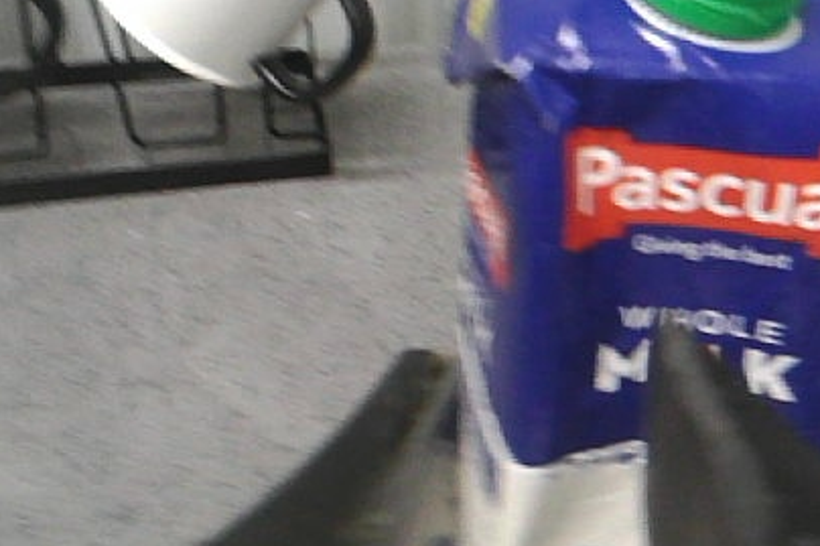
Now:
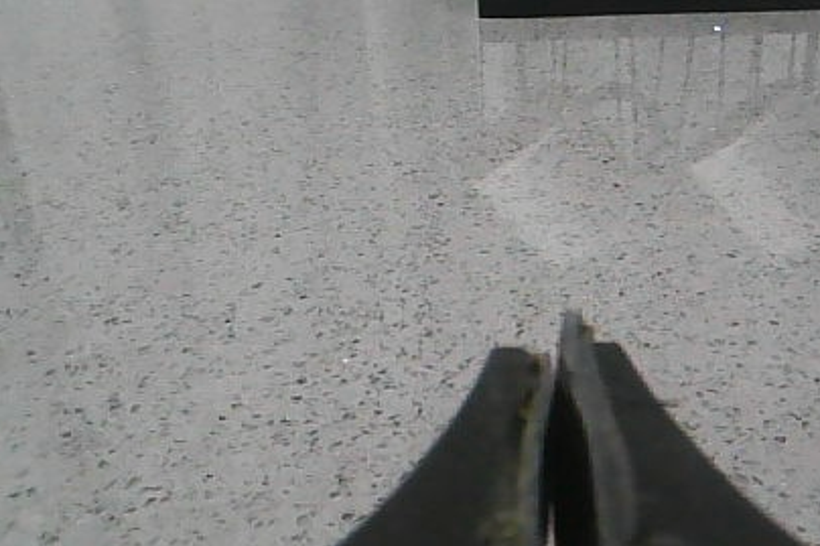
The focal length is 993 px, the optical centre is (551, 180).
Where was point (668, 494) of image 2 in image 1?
on the gripper
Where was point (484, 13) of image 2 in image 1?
out of view
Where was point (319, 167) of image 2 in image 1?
out of view
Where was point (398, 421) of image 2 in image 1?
out of view
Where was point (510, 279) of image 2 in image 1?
out of view
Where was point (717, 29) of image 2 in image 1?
[137, 233]
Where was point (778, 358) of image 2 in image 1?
out of view
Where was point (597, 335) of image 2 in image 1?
out of view
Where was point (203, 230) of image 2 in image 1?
out of view
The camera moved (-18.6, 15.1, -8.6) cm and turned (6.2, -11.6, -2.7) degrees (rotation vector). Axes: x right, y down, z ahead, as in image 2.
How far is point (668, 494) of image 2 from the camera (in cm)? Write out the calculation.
Same point in image 1: it moves with the camera, so can't triangulate
Estimated depth ≈ 8.2 cm
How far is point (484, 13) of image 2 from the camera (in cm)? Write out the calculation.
Same point in image 1: out of view, so can't triangulate
Estimated depth ≈ 58.0 cm
